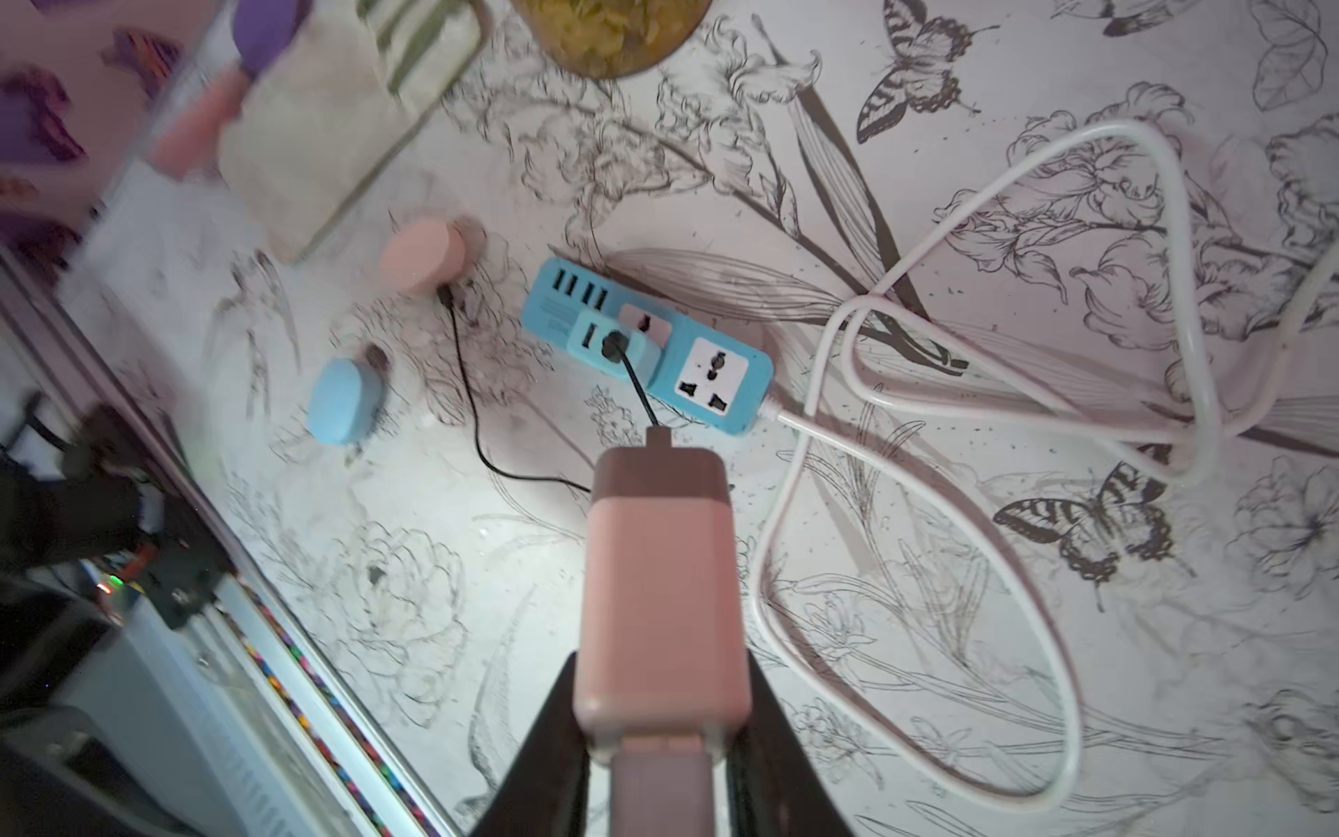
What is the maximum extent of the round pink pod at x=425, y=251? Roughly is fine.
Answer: 6 cm
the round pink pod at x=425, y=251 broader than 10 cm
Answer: nope
